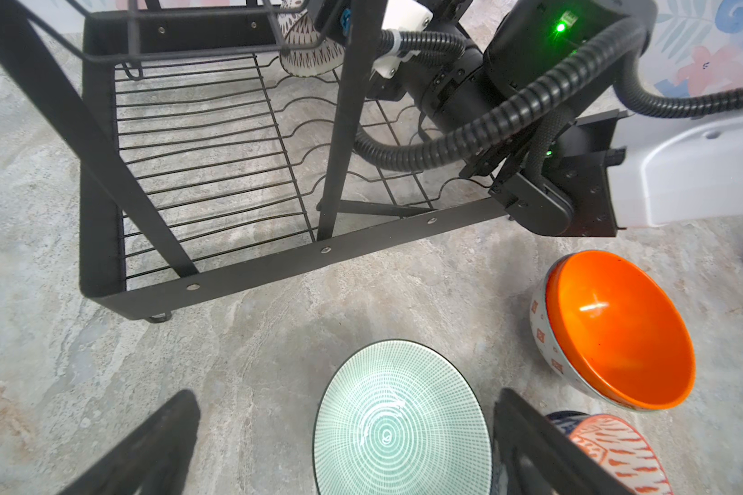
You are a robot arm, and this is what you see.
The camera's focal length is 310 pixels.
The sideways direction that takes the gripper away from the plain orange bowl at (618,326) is left.
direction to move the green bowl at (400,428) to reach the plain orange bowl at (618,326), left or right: right
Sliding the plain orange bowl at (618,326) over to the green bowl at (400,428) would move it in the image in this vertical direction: down.
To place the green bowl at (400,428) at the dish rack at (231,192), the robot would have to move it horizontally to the left in the image.
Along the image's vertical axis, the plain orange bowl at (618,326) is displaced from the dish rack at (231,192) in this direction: down.
